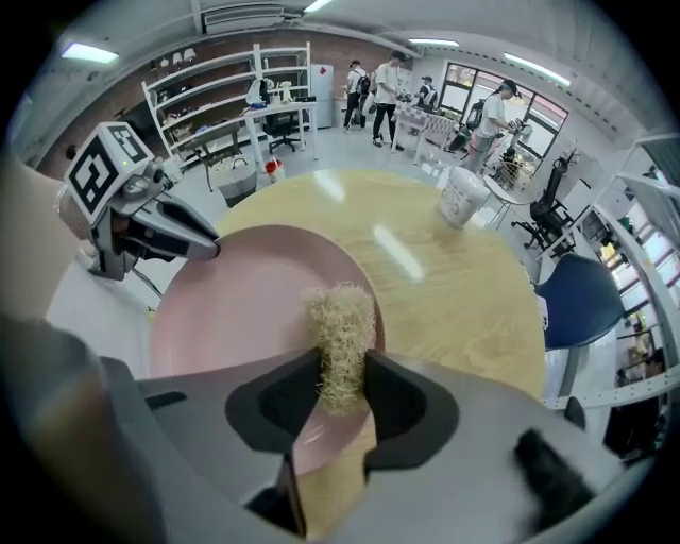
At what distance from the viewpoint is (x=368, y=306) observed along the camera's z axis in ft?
0.351

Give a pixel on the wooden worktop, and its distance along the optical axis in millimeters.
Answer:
[466, 298], 174 millimeters

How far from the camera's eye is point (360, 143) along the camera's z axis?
256.9cm

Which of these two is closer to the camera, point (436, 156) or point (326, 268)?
point (326, 268)

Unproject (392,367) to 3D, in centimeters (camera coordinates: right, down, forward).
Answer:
(2.7, 5.3, 7.9)

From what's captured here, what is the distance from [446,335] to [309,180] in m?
0.347

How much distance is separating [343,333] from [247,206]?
0.915ft

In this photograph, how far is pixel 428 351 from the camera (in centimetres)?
14.4

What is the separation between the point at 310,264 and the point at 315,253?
0.013 meters

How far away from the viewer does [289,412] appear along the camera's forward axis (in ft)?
0.218

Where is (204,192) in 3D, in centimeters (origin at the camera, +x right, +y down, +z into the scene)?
(-181.5, -103.6, 157.9)

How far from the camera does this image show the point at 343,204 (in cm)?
25.3

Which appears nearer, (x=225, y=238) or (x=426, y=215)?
(x=225, y=238)

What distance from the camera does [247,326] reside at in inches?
6.03

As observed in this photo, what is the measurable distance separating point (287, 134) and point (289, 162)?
716 mm

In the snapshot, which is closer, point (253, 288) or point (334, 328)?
point (334, 328)

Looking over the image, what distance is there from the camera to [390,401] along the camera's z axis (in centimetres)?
7.3

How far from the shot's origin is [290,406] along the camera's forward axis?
0.222 ft
